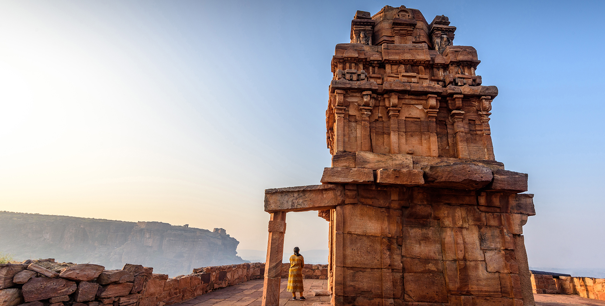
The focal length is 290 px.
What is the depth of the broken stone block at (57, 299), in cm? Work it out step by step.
Endpoints: (48, 300), (69, 298)
Physical size ≈ 37.1 cm
Size in pixels = √((69 - 48)² + (300 - 298)²) = 21 px
Depth = focal length × physical size / size in pixels = 290 × 37.1 / 21 = 512.3 cm
